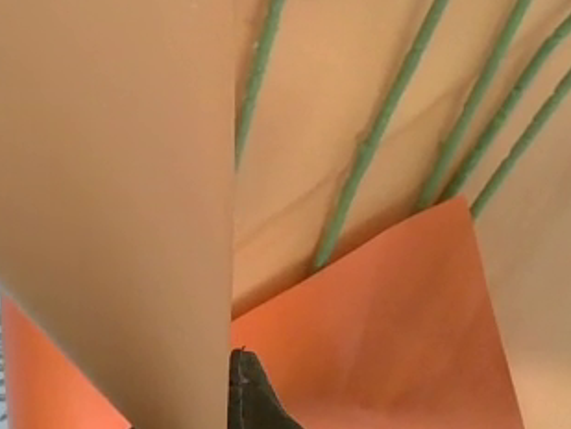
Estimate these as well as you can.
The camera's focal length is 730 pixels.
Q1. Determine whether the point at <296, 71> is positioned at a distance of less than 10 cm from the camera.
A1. No

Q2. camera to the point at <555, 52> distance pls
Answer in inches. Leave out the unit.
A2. 11.6

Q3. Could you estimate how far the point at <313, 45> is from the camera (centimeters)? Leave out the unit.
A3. 24.0

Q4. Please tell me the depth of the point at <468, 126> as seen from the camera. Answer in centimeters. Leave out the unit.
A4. 28.9

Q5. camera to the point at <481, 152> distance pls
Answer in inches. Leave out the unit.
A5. 11.7

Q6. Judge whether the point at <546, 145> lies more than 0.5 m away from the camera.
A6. No

